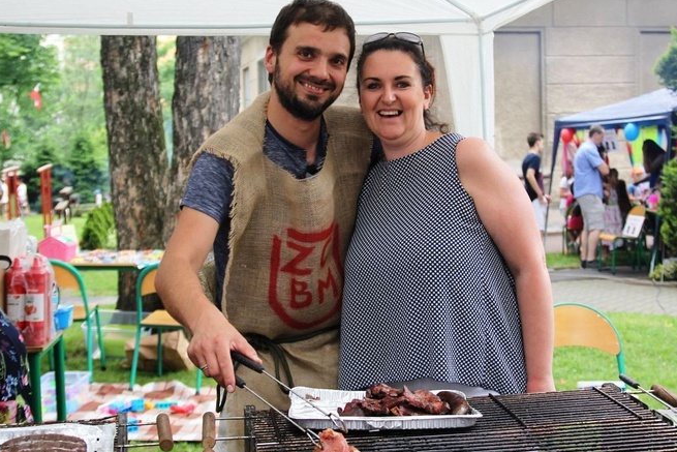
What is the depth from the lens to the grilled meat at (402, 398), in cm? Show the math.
Edges: (338, 410), (451, 410)
True span across the view ≈ 30.9 cm
Span in pixels = 451 − 338 = 113 px
Focal length ≈ 800 px
Depth = focal length × true span / span in pixels = 800 × 30.9 / 113 = 218.8 cm
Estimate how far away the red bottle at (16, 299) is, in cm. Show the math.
Edges: (19, 257), (19, 330)
True span across the view ≈ 37.7 cm
Span in pixels = 330 − 257 = 73 px
Depth = focal length × true span / span in pixels = 800 × 37.7 / 73 = 413.2 cm
